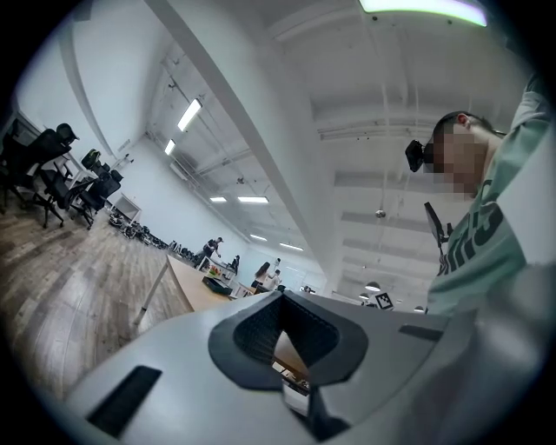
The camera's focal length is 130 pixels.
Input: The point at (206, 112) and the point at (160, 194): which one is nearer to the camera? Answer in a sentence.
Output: The point at (206, 112) is nearer.
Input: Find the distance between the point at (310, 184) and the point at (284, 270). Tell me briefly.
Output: roughly 16.7 feet
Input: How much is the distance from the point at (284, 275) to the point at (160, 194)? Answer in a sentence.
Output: My estimate is 21.8 feet.
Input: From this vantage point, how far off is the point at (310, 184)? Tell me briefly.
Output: Looks like 6.7 feet.
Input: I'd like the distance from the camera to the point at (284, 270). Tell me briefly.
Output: Roughly 20.4 feet.
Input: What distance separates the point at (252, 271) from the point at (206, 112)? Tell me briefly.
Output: Just about 21.3 feet.
